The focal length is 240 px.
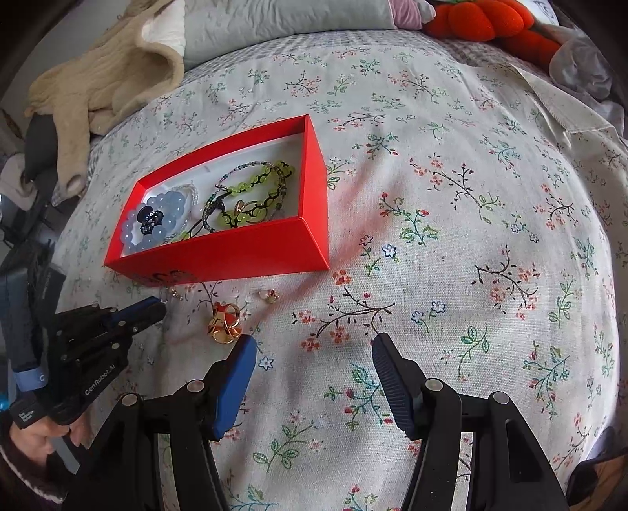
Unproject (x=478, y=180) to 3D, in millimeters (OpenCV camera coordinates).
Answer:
(138, -82, 159)

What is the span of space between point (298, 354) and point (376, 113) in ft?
0.813

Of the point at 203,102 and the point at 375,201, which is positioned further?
the point at 203,102

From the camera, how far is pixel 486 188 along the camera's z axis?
6.11 inches

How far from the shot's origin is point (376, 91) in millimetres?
247

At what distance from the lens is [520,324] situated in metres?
0.113

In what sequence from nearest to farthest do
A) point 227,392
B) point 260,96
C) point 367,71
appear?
point 227,392 → point 367,71 → point 260,96

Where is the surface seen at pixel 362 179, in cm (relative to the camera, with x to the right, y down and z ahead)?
(3.8, -7.7, 18.0)

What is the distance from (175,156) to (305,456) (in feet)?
1.275

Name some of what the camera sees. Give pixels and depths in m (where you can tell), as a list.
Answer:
- floral bedspread [471, 275]: 0.135 m
- beige blanket [110, 79]
- hoop [172, 293]
- orange plush toy [482, 19]

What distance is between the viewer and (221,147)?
0.532 ft

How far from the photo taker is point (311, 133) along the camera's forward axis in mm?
144

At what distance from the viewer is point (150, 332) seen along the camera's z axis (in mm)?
177

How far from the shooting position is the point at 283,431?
123 millimetres

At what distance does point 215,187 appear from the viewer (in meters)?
0.161

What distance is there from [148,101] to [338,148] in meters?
0.482

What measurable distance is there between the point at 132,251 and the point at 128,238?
0.052 ft
